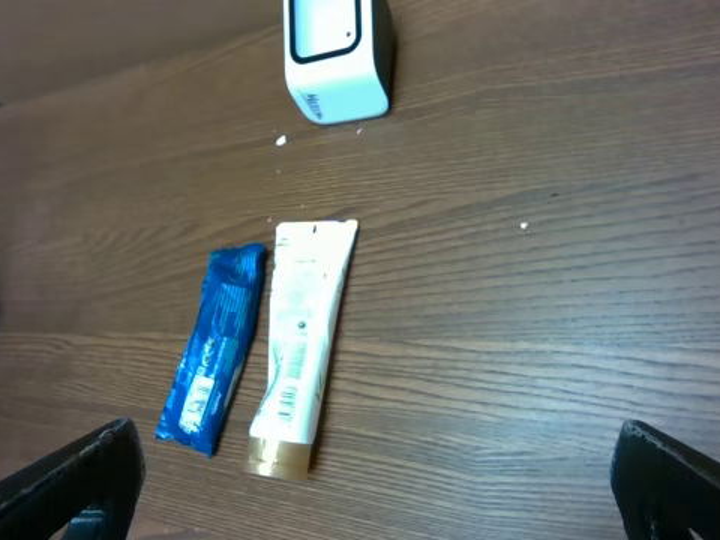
Operator: Still short of the white tube at x=314, y=242 after the jaws advance 20 centimeters straight ahead?
Robot: yes
Operator: Looking at this frame, how far are the fingertips from the blue packet at x=218, y=345?
Robot: 34.4 centimeters
Operator: what sideways move puts the gripper in line with the white tube at x=314, y=242?
Robot: left: 5.5 centimeters
